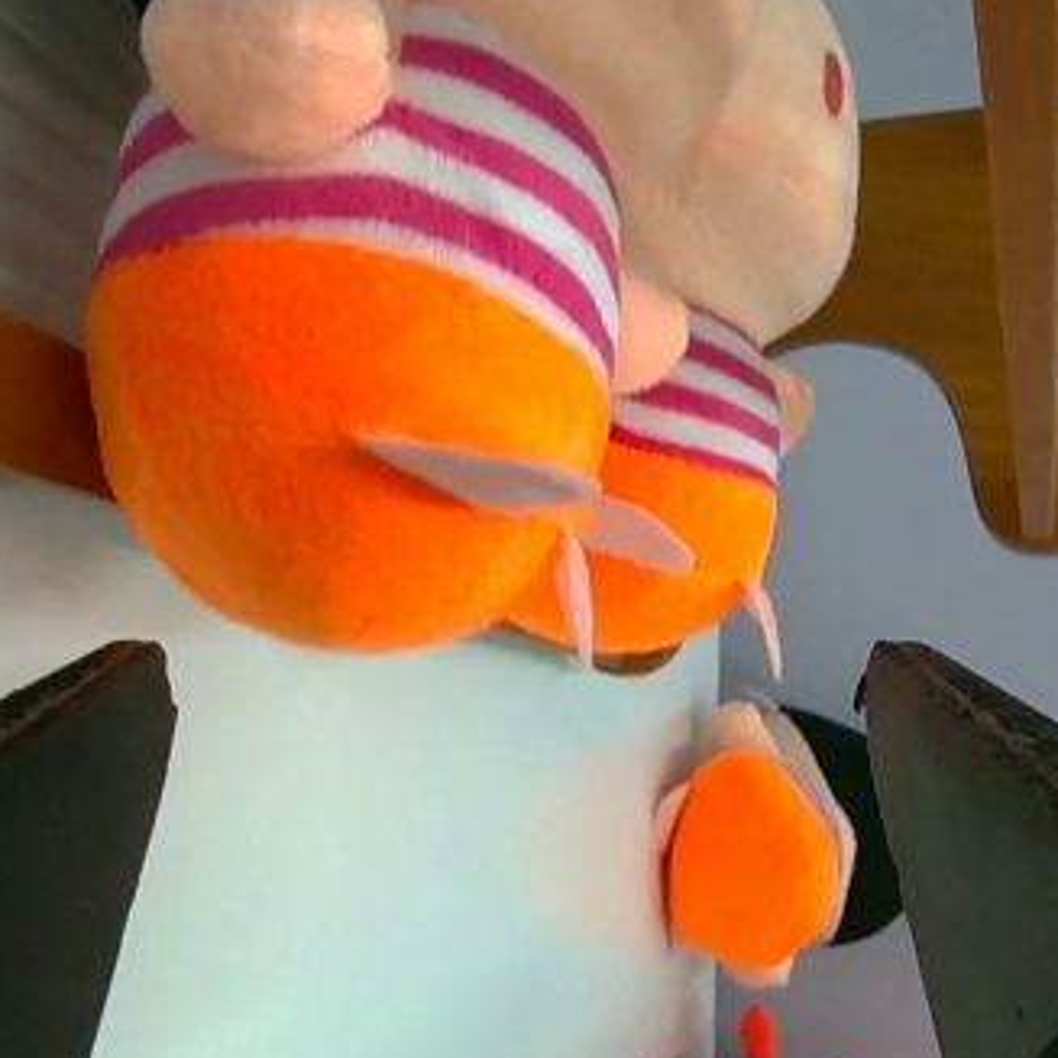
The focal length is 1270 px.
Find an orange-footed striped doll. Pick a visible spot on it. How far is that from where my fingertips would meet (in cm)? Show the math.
Where the fingertips would meet: at (515, 664), depth: about 14.9 cm
Orange-footed striped doll: at (351, 347), depth: about 14.3 cm
Ahead = object depth - fingertip depth = 14.3 - 14.9 = -0.6 cm
Right of the fingertips: about -1.8 cm
Down from the fingertips: about -3.6 cm
Straight-line distance = sqrt(ahead^2 + right^2 + down^2) = sqrt((-0.6)^2 + (-1.8)^2 + (-3.6)^2) = 4.1 cm
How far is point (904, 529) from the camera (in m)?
0.666
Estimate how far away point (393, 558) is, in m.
0.155
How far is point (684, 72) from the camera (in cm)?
18.9
